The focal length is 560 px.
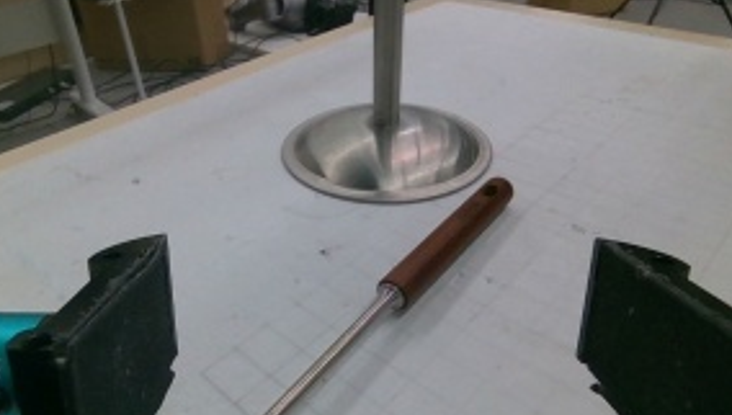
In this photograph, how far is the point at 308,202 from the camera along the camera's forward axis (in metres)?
0.354

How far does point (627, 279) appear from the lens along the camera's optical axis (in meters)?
0.091

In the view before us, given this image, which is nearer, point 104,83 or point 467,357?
point 467,357

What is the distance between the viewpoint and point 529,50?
1.946ft

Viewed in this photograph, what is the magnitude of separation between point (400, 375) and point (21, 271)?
0.707 ft

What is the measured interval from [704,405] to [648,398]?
0.012m

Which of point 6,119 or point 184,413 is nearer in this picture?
point 184,413

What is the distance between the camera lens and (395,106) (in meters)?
0.399

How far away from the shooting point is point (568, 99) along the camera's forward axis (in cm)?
48.7

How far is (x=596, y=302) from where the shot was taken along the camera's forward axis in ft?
0.326

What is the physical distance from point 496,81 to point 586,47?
13.7 cm

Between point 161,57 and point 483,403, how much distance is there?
7.694 ft

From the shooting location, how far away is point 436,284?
0.949 feet

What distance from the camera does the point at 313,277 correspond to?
294 millimetres

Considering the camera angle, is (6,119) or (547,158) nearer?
(547,158)

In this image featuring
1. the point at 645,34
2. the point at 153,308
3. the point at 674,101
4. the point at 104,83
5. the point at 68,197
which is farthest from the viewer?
the point at 104,83

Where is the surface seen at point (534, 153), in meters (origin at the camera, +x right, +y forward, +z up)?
(0.118, 0.407, 0.038)

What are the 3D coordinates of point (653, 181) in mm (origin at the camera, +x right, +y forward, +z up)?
(184, 375, 16)

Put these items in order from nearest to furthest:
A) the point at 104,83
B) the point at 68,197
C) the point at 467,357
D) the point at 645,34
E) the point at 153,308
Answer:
1. the point at 153,308
2. the point at 467,357
3. the point at 68,197
4. the point at 645,34
5. the point at 104,83

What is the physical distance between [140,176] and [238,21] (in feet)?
8.105

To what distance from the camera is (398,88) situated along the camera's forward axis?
39.0 centimetres

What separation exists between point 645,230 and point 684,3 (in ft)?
10.289

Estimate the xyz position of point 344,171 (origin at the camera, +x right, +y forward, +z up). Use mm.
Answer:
(-15, 378, 24)
